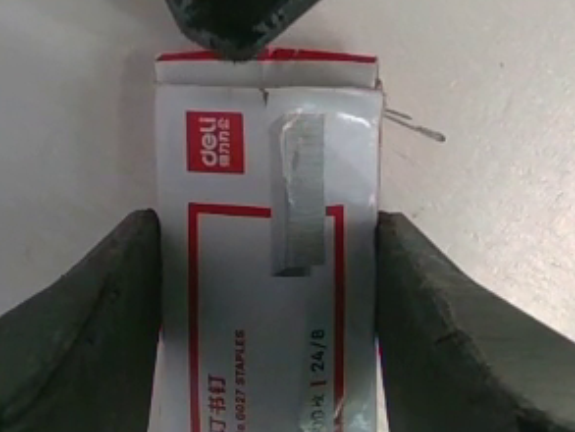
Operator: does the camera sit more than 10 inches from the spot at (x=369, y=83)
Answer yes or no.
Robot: No
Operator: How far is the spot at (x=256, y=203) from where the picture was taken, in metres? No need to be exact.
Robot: 0.14 metres
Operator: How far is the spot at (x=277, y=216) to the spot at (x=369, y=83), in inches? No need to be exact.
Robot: 1 inch
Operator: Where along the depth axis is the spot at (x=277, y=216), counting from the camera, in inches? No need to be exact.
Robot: 5 inches
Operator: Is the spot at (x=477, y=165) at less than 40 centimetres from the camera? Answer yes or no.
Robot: Yes
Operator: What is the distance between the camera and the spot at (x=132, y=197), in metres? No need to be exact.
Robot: 0.15 metres
